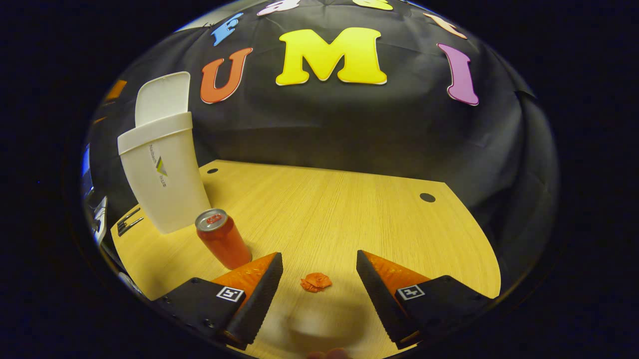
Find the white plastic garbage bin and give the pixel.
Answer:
(161, 180)

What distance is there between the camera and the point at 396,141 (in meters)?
0.47

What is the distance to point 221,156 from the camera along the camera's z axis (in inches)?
25.07

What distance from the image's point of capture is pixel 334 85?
1.286 feet

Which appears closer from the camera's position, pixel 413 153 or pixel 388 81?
pixel 388 81

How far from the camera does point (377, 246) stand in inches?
11.01

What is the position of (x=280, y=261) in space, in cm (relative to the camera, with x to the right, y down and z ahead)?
(-4.1, 8.7, 13.9)

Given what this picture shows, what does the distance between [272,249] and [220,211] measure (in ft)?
0.43

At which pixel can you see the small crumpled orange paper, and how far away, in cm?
[316,282], 19.9 cm

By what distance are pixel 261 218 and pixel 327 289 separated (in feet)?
0.76

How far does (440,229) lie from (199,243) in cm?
56.0

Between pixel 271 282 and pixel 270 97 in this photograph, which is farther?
pixel 270 97

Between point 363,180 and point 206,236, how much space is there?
0.48 metres

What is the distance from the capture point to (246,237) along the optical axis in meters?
0.29

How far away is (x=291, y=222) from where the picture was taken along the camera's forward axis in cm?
34.3

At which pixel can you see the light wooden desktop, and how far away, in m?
(349, 210), 0.387 m

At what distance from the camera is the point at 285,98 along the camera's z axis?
17.58 inches

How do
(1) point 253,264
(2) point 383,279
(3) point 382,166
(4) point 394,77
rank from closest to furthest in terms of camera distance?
(2) point 383,279 < (1) point 253,264 < (4) point 394,77 < (3) point 382,166

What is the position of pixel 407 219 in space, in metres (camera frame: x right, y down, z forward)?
(0.215, 0.099, 0.349)

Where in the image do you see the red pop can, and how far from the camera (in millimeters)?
(223,238), 173 millimeters

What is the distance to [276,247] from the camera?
0.900ft
